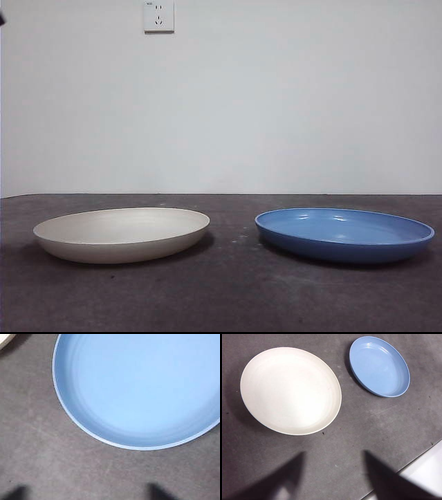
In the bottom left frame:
<question>Can you measure the blue plate @ <154, 357> to pixel <49, 361>? Roughly is fine.</question>
<answer>About 123 mm.</answer>
<question>Quick one: depth of the blue plate @ <154, 357>? Roughly is fine.</question>
<answer>About 340 mm.</answer>
<question>Which is further off, pixel <33, 382> or pixel <204, 428>?</question>
<answer>Pixel <33, 382>.</answer>
<question>What is the true 3D distance from pixel <31, 344> to pixel <136, 337>? Roughly is fine.</question>
<answer>About 131 mm.</answer>
<question>How far is pixel <161, 466> from pixel <154, 391>? Roughly is fine.</question>
<answer>About 79 mm.</answer>
<question>Looking at this photo, what's the depth of pixel <161, 466>? Roughly is fine.</question>
<answer>About 309 mm.</answer>
<question>i need the depth for pixel <154, 391>
Roughly is fine.</question>
<answer>About 329 mm.</answer>
<question>Camera distance of pixel <31, 344>? Roughly is fine.</question>
<answer>About 380 mm.</answer>
